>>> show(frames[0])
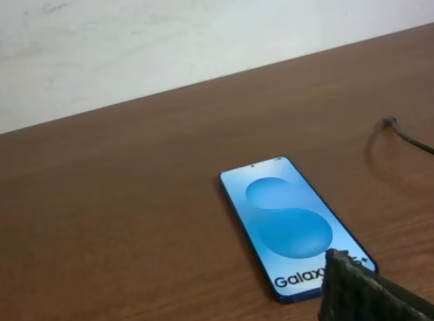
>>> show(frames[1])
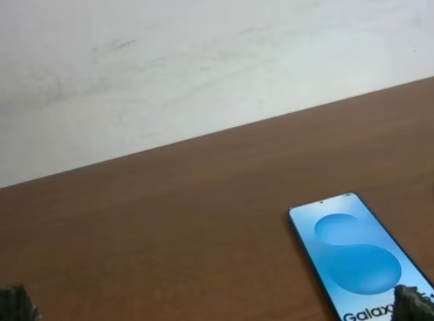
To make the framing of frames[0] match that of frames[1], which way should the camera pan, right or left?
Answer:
left
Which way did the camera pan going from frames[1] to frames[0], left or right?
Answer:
right
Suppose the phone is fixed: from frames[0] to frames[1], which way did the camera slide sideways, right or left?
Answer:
left
